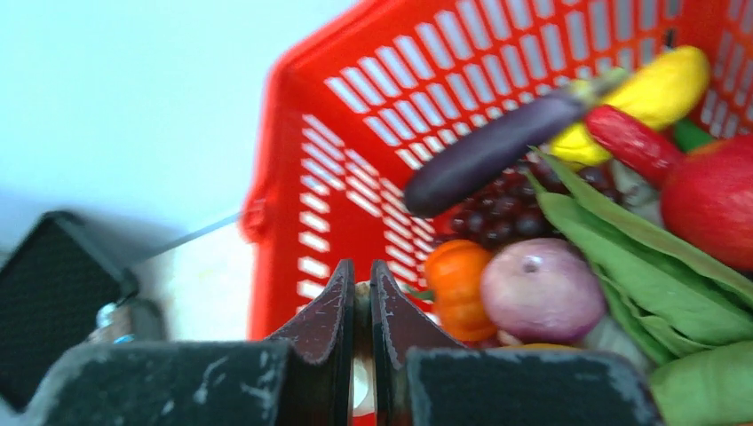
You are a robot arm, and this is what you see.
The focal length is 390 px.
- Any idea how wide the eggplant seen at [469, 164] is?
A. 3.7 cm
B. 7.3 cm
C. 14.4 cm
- A.
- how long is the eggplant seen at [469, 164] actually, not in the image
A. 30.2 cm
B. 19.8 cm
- B.
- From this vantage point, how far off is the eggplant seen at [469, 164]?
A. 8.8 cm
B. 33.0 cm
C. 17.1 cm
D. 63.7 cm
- B.
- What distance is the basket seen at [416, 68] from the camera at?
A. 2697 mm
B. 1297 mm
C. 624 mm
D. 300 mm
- D.
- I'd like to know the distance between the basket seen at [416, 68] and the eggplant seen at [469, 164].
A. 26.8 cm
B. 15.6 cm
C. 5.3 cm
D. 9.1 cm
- D.
